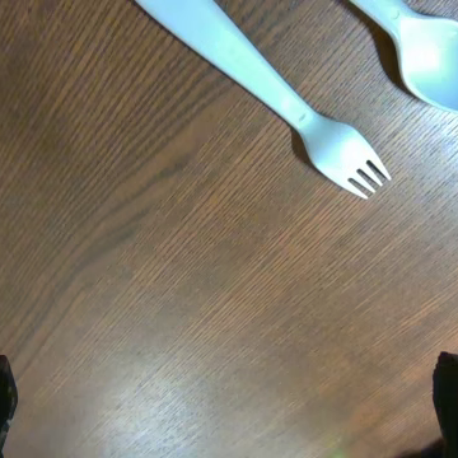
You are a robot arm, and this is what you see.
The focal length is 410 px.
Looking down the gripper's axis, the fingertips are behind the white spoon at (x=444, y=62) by 12.8 cm.
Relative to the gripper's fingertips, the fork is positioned 6.3 cm right, 1.8 cm up and 12.8 cm forward.
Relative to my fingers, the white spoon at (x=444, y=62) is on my right.
